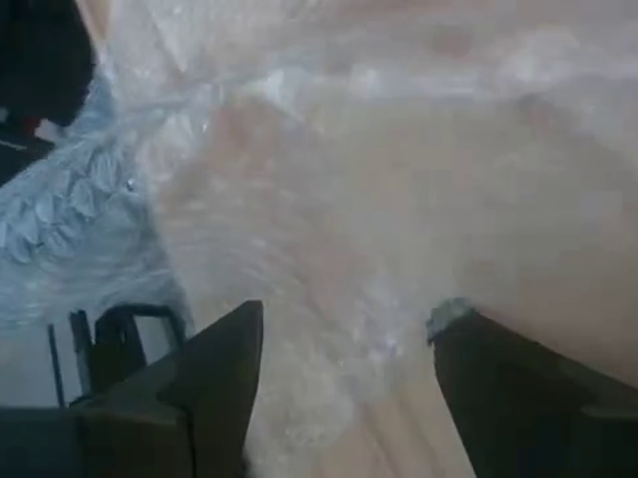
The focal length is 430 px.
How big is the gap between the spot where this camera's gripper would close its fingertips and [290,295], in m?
0.023

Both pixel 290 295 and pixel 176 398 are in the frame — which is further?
pixel 290 295

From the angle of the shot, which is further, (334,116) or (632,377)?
(334,116)

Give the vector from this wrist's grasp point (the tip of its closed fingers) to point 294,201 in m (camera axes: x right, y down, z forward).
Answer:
(-0.014, -0.031, 0.021)

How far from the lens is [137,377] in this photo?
0.064m

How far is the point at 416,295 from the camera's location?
0.103 m

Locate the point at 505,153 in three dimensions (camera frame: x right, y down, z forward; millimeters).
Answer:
(39, -18, 93)

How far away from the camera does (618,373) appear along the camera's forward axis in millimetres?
79

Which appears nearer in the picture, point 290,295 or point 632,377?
point 632,377

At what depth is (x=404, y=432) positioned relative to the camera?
0.103 m

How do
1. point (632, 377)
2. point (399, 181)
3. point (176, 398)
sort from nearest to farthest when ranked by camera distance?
point (176, 398), point (632, 377), point (399, 181)

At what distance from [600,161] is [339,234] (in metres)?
0.060

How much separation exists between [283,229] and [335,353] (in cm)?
4.0

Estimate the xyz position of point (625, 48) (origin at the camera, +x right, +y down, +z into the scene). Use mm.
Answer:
(57, -36, 82)

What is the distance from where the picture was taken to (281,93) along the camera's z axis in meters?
0.137

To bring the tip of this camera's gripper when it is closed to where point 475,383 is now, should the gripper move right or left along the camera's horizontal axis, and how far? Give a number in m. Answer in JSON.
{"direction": "right", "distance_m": 0.024}

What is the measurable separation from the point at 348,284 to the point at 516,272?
41 mm

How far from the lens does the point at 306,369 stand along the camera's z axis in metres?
0.119

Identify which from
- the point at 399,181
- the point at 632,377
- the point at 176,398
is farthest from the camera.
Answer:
the point at 399,181

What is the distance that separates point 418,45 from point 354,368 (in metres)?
0.083

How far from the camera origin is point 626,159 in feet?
0.263

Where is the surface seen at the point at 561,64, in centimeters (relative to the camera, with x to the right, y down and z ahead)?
(4.9, -3.5, 8.8)

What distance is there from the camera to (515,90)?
0.305 ft

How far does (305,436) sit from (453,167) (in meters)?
0.081

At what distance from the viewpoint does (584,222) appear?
0.083m

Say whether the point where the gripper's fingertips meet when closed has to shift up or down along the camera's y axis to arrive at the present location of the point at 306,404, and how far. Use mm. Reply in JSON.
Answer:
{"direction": "down", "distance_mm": 26}

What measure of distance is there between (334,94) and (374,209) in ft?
0.122
